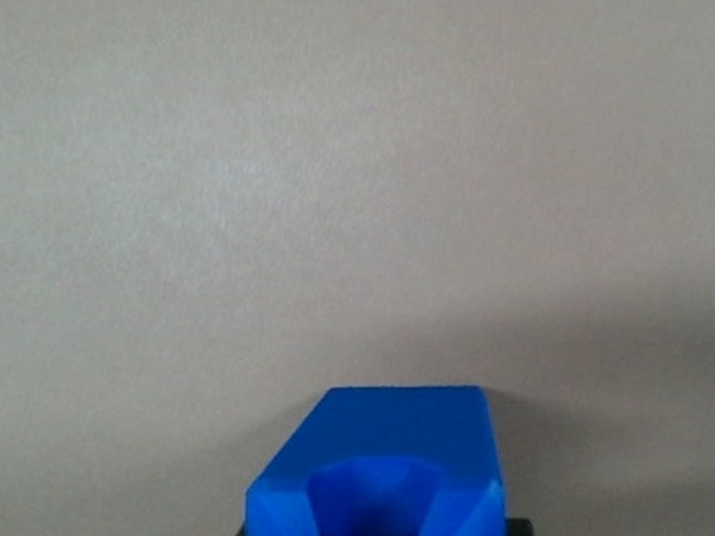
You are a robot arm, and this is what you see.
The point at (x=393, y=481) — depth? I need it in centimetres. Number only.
13.8
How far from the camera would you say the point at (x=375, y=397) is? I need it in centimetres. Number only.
18.9
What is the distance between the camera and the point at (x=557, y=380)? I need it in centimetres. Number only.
19.6
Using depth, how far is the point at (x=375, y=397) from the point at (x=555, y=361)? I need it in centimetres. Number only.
5.2
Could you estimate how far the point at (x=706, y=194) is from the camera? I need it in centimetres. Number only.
18.9
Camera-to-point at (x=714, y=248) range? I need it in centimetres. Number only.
18.9
